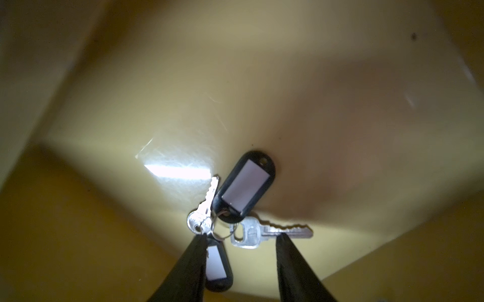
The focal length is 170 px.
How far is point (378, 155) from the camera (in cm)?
9.1
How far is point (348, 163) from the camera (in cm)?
9.4
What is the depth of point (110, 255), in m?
0.094
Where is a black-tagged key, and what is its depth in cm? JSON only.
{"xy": [251, 177], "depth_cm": 9.9}
